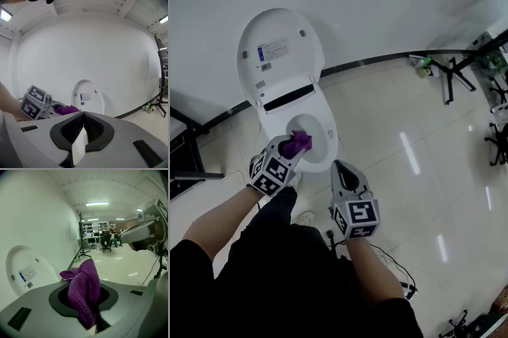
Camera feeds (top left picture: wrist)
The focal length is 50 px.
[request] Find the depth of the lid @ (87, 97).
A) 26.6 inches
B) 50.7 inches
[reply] A) 26.6 inches
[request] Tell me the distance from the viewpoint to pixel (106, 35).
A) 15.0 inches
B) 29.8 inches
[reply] B) 29.8 inches
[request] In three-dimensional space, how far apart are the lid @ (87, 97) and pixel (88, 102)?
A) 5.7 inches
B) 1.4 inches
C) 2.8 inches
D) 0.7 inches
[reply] C) 2.8 inches
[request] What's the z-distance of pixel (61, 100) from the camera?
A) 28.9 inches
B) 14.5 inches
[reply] A) 28.9 inches
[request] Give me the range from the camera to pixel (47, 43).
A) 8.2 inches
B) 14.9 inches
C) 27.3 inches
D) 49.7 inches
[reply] C) 27.3 inches
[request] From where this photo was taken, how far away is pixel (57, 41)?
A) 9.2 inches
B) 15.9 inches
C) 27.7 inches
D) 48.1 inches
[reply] C) 27.7 inches
